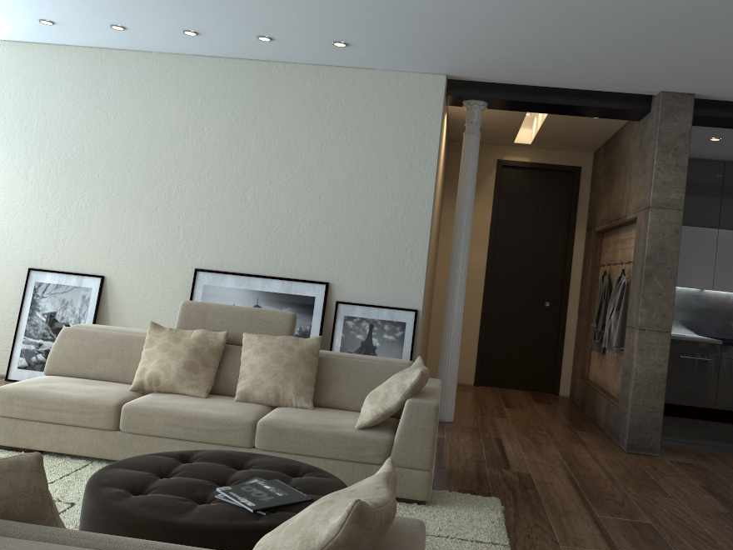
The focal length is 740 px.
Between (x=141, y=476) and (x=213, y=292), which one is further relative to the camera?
(x=213, y=292)

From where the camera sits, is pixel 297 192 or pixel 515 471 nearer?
pixel 515 471

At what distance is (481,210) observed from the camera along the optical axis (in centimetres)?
908

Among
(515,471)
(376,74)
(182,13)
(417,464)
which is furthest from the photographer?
(376,74)

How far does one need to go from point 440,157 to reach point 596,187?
2697 millimetres

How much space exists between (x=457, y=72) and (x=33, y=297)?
13.7ft

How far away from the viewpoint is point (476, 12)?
4.72 metres

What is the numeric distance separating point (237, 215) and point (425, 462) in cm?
320

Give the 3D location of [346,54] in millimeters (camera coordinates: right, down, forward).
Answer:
(-165, -1789, 5982)

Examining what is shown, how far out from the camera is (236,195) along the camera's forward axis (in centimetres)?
644

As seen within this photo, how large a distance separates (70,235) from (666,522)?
5.27 meters

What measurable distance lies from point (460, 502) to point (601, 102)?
3.85m

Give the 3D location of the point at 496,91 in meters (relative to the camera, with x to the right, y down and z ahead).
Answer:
(1.14, -1.62, 6.47)

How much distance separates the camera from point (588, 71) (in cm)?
571

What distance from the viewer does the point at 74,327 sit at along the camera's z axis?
4989mm

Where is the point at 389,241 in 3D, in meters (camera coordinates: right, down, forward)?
(0.20, -0.29, 6.28)

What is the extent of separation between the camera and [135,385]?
4.55m

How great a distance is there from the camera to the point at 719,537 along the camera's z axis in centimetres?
406

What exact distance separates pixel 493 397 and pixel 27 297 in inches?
192

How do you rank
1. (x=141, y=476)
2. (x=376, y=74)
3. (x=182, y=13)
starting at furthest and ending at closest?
(x=376, y=74)
(x=182, y=13)
(x=141, y=476)

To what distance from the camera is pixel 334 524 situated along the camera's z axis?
1592 mm

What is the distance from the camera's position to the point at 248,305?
20.8 ft

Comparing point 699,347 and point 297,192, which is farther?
point 699,347
